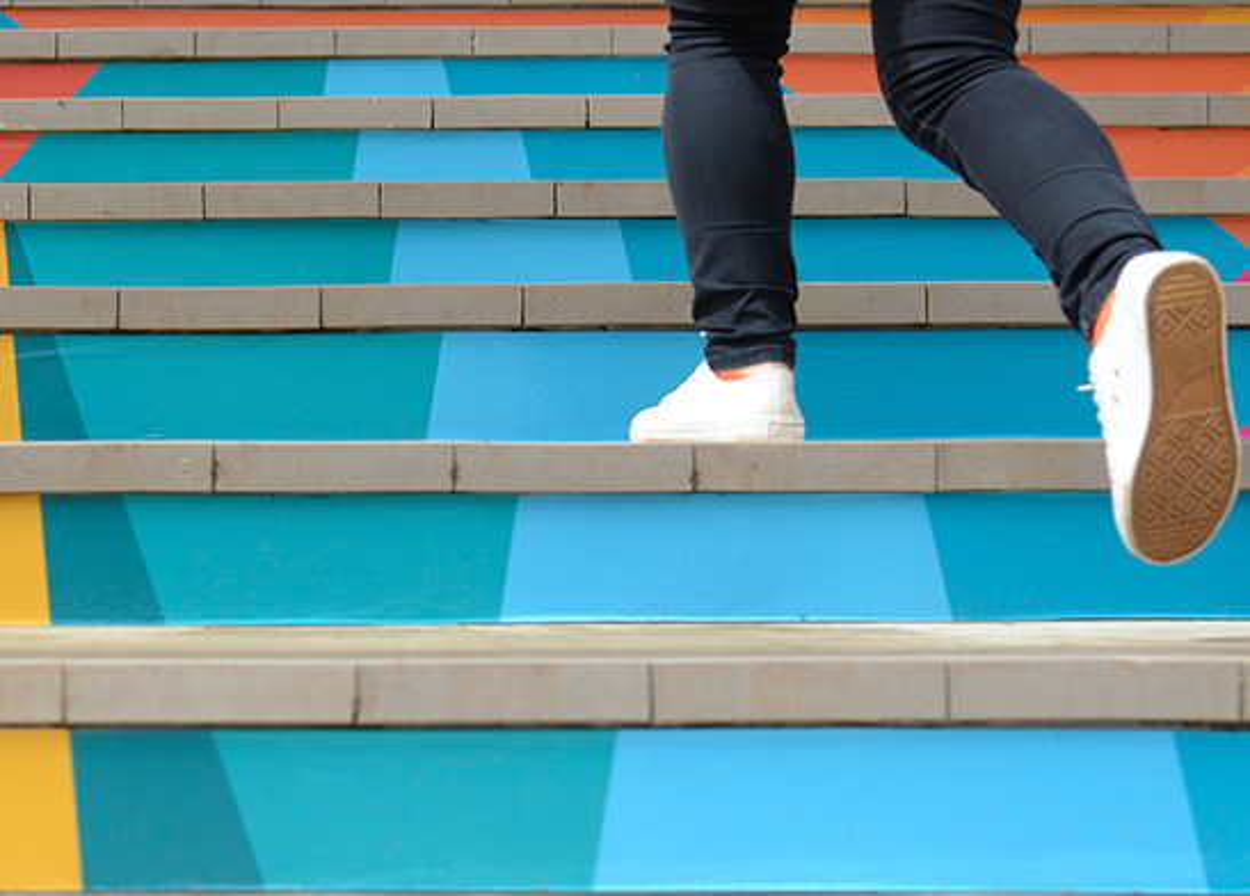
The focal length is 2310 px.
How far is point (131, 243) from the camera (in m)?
2.752
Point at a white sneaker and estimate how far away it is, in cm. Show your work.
Location: (1166, 405)
Endpoints: (1162, 252), (1171, 561)
Size in pixels = √((1171 − 1162)² + (561 − 252)²) = 309 px
True size ≈ 26.0 cm
Distance from the camera = focal length × true size ÷ size in pixels = 2310 × 26.0 ÷ 309 = 194.4 cm
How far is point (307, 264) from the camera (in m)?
2.752
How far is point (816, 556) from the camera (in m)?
2.161
